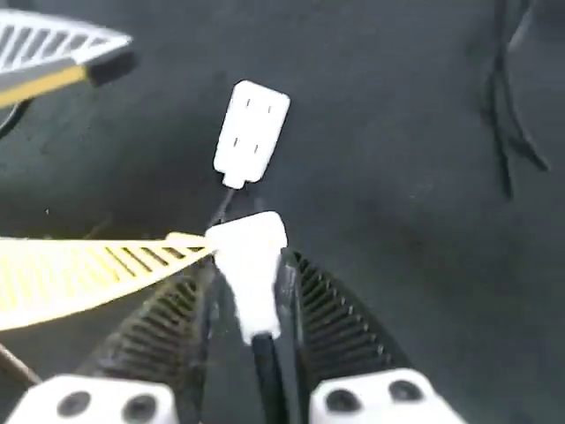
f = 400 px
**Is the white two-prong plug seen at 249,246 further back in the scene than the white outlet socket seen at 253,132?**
No.

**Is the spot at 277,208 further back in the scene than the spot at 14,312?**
Yes.

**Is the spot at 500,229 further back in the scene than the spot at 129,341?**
Yes.

